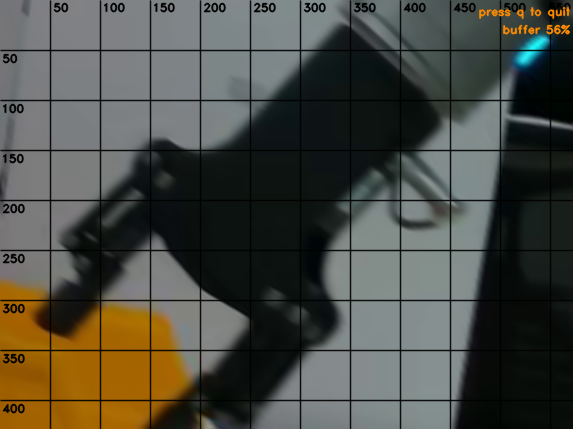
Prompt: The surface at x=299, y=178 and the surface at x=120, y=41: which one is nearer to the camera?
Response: the surface at x=299, y=178

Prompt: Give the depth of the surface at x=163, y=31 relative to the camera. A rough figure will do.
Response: 94 cm

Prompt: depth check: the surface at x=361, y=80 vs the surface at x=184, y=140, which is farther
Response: the surface at x=184, y=140

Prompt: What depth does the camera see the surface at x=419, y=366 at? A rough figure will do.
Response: 91 cm

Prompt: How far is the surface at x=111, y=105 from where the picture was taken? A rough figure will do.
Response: 95 cm

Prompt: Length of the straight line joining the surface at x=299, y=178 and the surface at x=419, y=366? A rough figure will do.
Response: 52 cm

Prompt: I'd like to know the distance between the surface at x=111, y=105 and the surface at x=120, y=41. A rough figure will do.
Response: 5 cm

